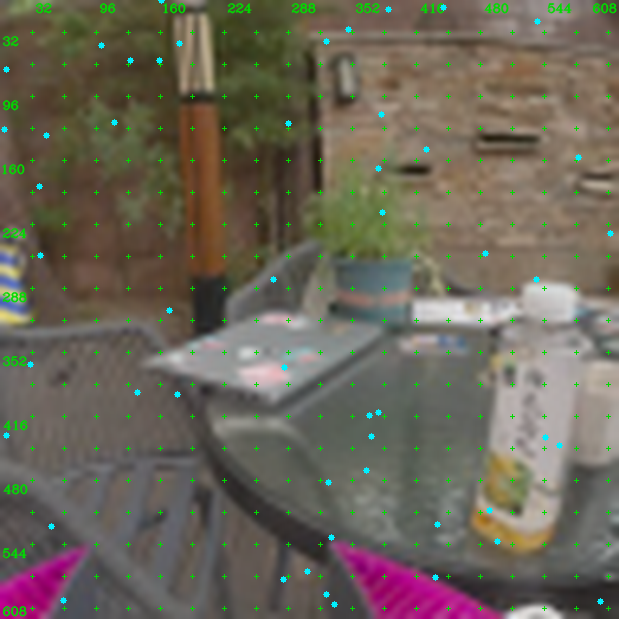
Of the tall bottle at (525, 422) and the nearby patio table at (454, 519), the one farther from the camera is the nearby patio table.
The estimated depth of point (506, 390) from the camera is 1.3 feet.
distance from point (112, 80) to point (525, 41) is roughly 8.5 feet
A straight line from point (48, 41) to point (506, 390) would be 10.9 feet long.
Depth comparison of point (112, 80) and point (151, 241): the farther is point (151, 241).
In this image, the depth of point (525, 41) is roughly 10.4 feet.
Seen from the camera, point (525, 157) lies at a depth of 11.1 feet.
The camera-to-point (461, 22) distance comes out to 10.3 feet.
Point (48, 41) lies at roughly 9.1 feet from the camera.
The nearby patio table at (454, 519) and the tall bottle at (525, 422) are 0.4 feet apart.
